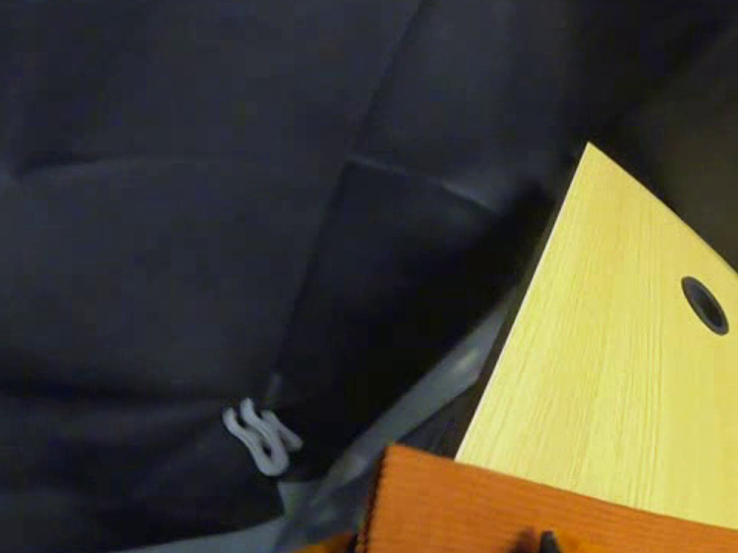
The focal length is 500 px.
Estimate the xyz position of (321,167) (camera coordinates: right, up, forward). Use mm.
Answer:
(-40, 98, 381)

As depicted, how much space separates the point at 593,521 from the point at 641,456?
5.9 cm

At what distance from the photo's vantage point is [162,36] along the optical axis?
0.27 m

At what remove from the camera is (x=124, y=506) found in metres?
0.50

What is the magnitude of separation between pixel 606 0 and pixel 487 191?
0.24 m

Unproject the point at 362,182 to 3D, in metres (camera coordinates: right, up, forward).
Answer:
(-0.007, 0.093, 0.426)

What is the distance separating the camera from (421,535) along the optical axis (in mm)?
104

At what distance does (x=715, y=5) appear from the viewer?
9.88 inches

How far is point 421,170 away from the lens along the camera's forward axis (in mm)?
433

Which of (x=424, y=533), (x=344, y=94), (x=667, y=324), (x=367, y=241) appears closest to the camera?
(x=424, y=533)

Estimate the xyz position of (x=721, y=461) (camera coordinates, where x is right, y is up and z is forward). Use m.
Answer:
(0.174, -0.102, 0.183)

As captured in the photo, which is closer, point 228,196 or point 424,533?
point 424,533

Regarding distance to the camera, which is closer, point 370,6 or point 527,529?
point 527,529

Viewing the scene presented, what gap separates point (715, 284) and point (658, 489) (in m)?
0.25

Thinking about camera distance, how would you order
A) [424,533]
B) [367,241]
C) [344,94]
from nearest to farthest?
[424,533] < [344,94] < [367,241]

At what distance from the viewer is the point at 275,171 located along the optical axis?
368 mm

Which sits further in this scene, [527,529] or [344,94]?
[344,94]

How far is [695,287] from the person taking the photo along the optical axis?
0.29 m

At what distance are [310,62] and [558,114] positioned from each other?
0.21 meters

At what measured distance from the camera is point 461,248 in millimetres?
507

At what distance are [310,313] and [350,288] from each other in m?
0.05

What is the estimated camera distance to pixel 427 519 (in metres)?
0.11

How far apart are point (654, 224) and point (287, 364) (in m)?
0.41
